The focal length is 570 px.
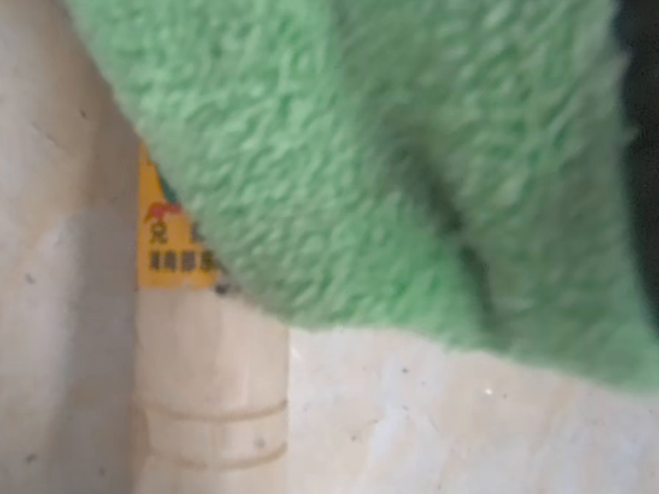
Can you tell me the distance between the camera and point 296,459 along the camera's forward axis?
0.109 metres

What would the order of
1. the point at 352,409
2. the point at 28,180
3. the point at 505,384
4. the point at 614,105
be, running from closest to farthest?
the point at 614,105 → the point at 28,180 → the point at 352,409 → the point at 505,384

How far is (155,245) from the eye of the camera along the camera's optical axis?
0.234ft

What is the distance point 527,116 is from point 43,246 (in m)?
0.064

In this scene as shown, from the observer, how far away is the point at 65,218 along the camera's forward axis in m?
0.081

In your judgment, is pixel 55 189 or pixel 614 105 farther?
pixel 55 189

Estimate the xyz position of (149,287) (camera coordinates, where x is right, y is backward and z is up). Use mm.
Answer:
(-24, -73, -5)

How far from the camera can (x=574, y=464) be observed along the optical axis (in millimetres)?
160

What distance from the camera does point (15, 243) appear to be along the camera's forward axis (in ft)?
0.251

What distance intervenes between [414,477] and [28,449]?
80mm

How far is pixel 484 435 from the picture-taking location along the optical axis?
5.51 inches

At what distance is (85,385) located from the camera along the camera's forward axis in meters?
0.084

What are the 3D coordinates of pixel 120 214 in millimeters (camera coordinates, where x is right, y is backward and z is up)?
(-33, -86, 5)

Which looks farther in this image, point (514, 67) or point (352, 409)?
point (352, 409)

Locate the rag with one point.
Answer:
(279,49)

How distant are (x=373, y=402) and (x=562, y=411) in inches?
2.30

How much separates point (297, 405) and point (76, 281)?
4.7 centimetres

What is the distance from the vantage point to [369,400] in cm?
11.9
